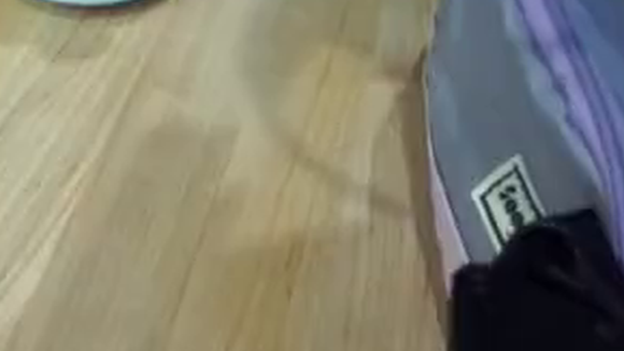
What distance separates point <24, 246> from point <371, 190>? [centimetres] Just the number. 12.0
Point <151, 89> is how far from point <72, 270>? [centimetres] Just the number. 8.6
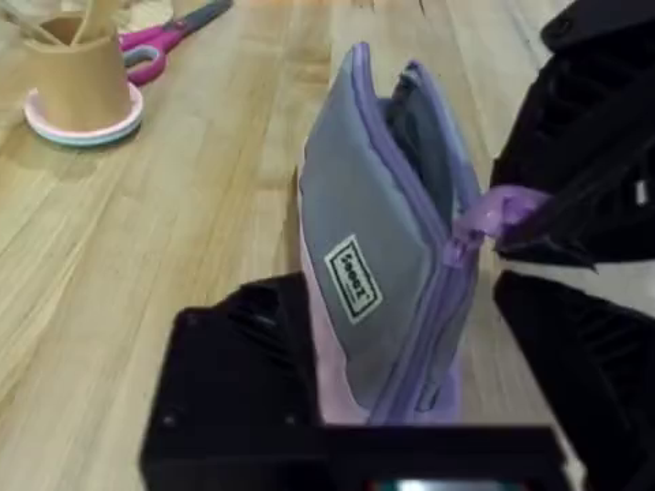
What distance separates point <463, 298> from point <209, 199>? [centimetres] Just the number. 19.0
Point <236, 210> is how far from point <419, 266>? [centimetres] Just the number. 16.1
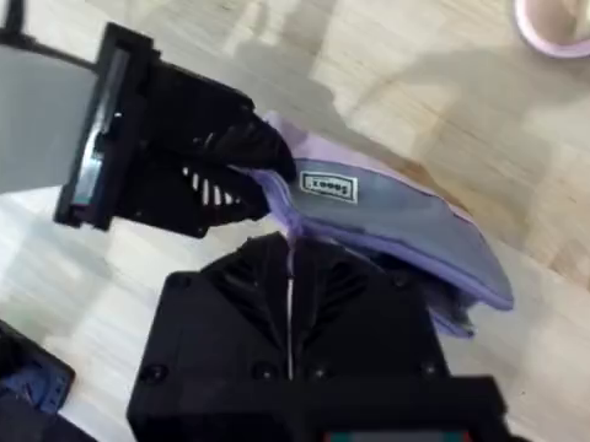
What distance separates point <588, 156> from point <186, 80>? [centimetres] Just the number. 31.3
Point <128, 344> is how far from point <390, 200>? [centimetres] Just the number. 35.5
